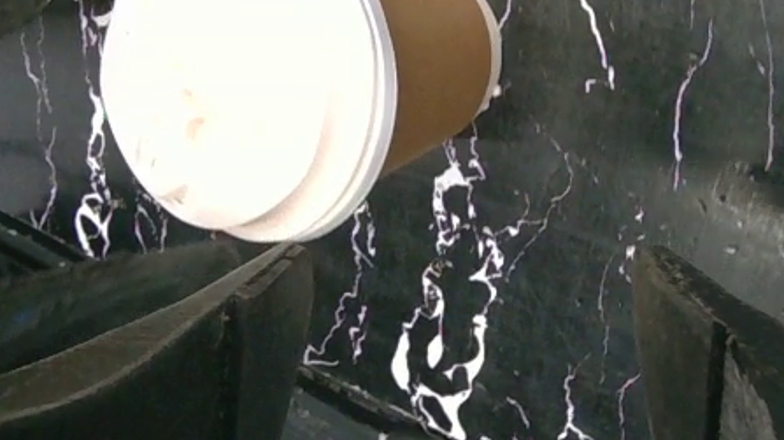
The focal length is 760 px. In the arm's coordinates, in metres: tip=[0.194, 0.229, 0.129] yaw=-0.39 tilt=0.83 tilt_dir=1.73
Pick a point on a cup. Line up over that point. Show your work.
Cup: at (437, 49)
Where the gripper would land: (654, 164)
Gap right in the image ≈ -0.048 m
Gap up in the image ≈ 0.039 m
Image right, in the arm's axes = (cos(yaw), sin(yaw)) = (cos(-0.39), sin(-0.39)) = (0.925, -0.380)
Image up, in the arm's axes = (-sin(yaw), cos(yaw)) = (0.380, 0.925)
Move = gap right × image right + gap up × image up = -0.048 × (0.925, -0.380) + 0.039 × (0.380, 0.925) = (-0.030, 0.054) m
Goal = tip + move = (0.194, 0.229) + (-0.030, 0.054) = (0.164, 0.283) m
Length of the move = √((-0.030)² + 0.054²) = 0.062 m
Lined up already (within 0.02 m)? 0.062 ≥ 0.02, so no
